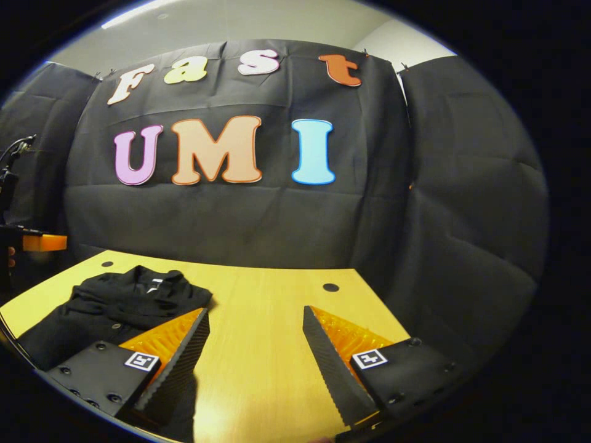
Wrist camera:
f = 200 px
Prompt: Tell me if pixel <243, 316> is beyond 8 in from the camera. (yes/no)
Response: Yes.

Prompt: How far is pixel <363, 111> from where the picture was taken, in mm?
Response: 724

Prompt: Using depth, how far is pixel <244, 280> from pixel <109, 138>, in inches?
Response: 41.0

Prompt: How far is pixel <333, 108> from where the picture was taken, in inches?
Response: 28.2

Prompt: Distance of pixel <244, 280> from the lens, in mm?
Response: 607

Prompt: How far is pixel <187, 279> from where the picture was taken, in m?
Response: 0.549

